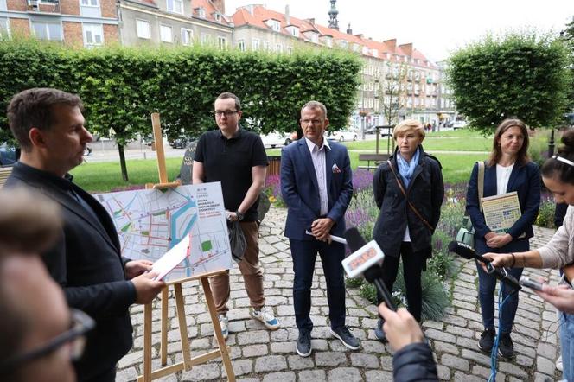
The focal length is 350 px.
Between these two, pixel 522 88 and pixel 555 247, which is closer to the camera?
pixel 555 247

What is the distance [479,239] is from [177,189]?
3.04m

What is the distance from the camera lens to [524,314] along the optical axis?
14.1 feet

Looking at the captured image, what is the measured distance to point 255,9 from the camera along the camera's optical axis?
46125 millimetres

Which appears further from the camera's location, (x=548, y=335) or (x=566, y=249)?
(x=548, y=335)

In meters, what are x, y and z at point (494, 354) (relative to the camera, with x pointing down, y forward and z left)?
(1.13, 2.43, -1.44)

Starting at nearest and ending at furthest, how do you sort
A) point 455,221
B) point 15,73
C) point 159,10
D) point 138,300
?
1. point 138,300
2. point 455,221
3. point 15,73
4. point 159,10

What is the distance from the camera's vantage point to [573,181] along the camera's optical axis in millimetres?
2104

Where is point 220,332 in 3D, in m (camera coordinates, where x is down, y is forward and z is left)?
(1.21, 3.01, 0.57)

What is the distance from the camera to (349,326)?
3959 mm

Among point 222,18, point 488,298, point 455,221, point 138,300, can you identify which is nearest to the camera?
point 138,300

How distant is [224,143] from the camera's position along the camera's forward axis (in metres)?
3.73

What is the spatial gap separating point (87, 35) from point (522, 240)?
38.0 metres

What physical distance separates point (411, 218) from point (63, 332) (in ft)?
10.6

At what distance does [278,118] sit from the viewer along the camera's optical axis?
13.1 metres

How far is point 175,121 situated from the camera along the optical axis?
1262 cm

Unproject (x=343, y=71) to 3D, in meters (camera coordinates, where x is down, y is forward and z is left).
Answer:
(-4.54, 13.31, -2.15)

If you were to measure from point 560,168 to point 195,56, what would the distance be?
1186cm

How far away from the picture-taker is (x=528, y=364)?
3373 mm

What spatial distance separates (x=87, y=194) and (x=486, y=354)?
3.81 metres

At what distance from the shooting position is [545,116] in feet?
36.3

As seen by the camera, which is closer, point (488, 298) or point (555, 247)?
point (555, 247)

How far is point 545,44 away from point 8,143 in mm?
16919
